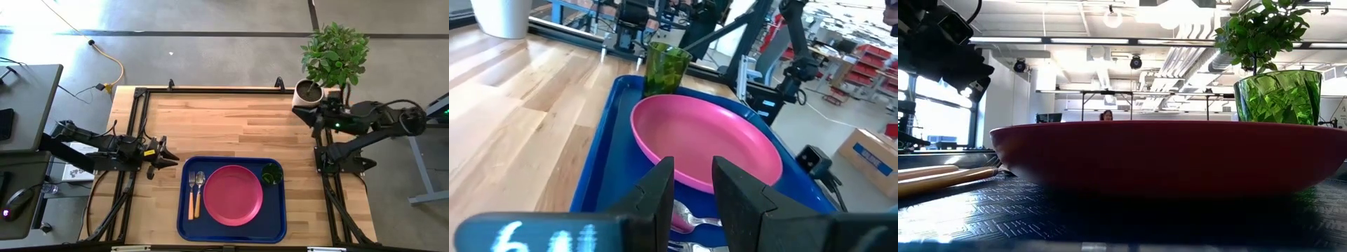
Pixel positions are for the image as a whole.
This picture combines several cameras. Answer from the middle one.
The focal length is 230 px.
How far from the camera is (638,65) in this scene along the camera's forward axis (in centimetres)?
68.6

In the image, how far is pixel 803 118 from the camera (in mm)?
3584

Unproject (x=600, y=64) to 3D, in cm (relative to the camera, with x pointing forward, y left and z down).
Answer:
(59.9, 19.7, -16.8)

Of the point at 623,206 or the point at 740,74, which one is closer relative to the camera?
the point at 623,206

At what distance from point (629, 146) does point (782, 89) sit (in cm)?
72.2

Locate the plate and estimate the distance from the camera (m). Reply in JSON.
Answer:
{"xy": [705, 143], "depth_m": 0.411}

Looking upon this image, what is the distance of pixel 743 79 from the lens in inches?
28.67

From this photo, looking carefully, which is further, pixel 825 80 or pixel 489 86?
pixel 825 80

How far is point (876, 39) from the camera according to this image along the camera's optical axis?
14.523 ft

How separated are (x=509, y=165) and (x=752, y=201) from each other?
28.4 cm

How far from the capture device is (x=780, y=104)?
0.869m

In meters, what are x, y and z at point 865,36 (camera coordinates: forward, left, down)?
(4.490, -3.798, -1.848)

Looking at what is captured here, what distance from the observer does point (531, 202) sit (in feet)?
0.737

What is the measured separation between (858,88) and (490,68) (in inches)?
237.63

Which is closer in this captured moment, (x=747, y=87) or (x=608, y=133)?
(x=608, y=133)

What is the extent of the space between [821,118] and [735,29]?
3.862 metres

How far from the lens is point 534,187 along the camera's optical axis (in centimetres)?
24.0

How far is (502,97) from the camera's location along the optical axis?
0.355 m
